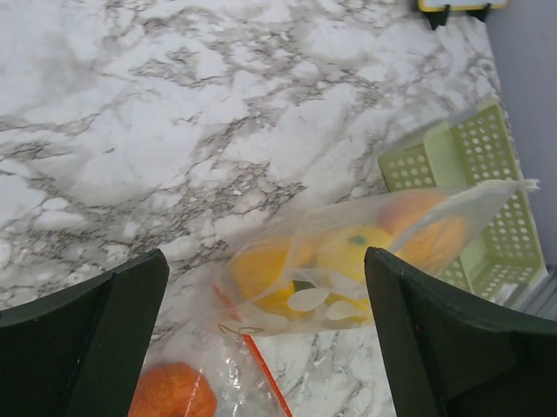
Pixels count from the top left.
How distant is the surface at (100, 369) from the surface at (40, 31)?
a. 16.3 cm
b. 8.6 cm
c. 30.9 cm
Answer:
c. 30.9 cm
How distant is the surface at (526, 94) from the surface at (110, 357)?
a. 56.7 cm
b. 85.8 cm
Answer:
b. 85.8 cm
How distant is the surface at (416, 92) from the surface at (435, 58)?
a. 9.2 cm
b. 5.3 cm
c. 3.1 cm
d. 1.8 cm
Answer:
a. 9.2 cm
